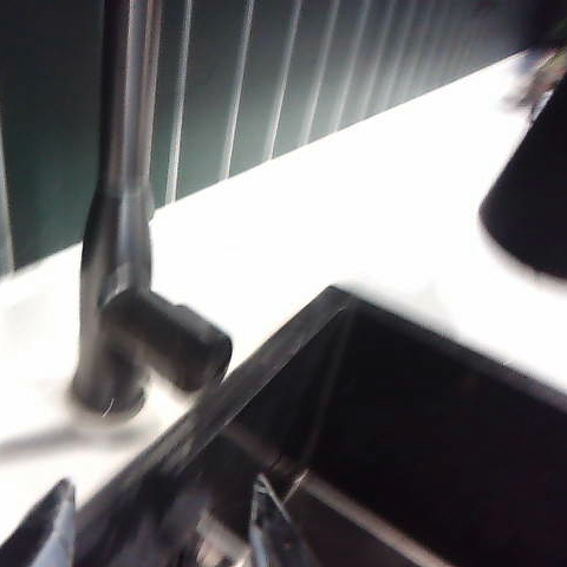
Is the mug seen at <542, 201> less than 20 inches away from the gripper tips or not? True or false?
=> True
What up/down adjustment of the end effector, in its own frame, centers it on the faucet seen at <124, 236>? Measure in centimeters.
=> 2.8 centimeters down
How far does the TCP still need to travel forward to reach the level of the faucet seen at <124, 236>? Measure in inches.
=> Roughly 7.0 inches
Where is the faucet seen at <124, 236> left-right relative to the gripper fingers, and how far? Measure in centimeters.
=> 3.8 centimeters to the left
